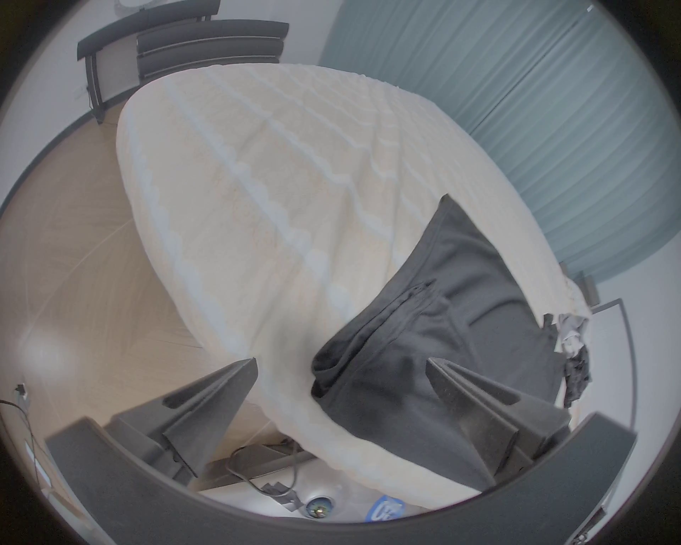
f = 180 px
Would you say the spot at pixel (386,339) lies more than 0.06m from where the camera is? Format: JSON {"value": true}
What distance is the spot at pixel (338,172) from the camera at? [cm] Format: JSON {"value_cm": 18.2}
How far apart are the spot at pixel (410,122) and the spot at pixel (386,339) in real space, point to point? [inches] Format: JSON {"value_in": 20.5}
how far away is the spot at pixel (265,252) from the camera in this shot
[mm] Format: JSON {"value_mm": 123}
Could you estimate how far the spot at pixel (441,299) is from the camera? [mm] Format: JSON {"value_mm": 168}
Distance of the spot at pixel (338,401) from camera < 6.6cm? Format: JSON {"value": false}
